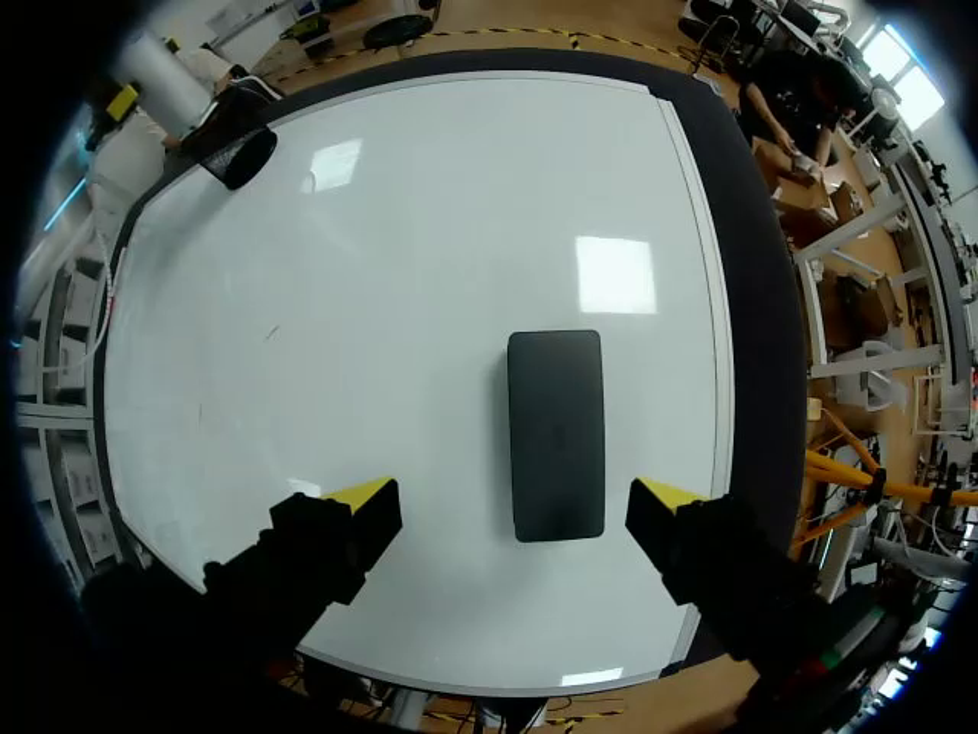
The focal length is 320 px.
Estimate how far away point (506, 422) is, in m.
0.19
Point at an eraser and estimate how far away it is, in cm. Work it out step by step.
Pixel: (553, 433)
Endpoints: (509, 437), (603, 434)
Size in pixels = sqrt((603 - 509)**2 + (437 - 434)**2) = 94 px
Physical size ~ 4.7 cm
Distance = focal length * physical size / size in pixels = 320 * 4.7 / 94 = 16.0 cm
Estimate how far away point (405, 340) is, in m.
0.20
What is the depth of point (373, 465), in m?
0.19
